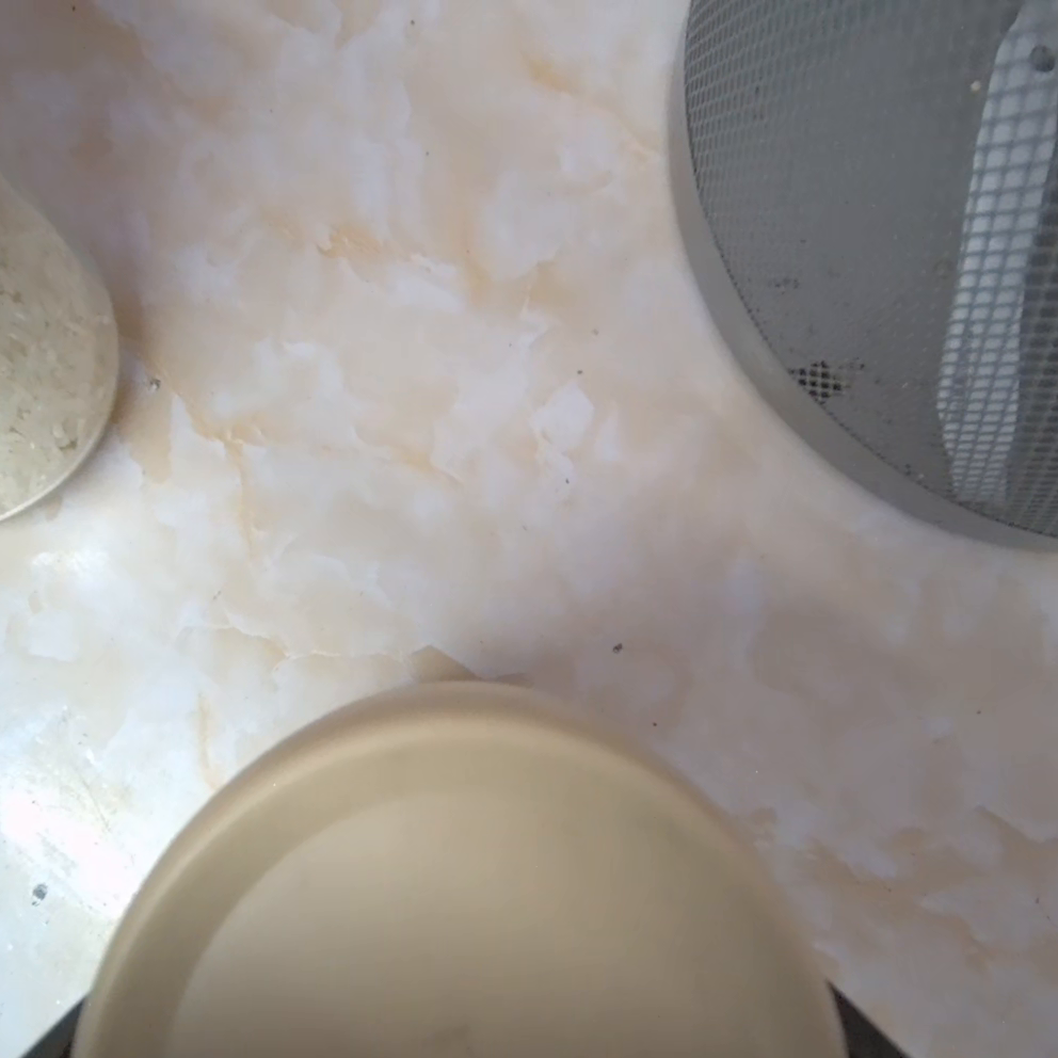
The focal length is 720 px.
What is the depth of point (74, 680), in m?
0.186
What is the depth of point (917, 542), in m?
0.197
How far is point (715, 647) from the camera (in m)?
0.193
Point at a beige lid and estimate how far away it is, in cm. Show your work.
Location: (461, 1032)
Opposite edges: (96, 981), (822, 981)
Span in pixels = 822 - 96 = 726 px
Physical span: about 7.1 cm
Depth = focal length * physical span / span in pixels = 720 * 7.1 / 726 = 7.0 cm
